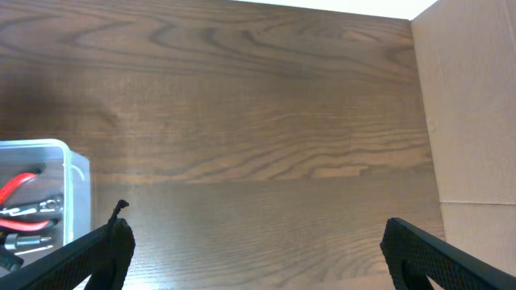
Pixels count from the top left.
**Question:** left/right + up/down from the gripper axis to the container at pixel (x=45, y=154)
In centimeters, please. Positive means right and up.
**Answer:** -29.4, -9.2

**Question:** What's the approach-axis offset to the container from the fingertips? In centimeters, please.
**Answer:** 24.8

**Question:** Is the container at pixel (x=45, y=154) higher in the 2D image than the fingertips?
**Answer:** yes

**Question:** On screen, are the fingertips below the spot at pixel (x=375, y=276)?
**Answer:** no

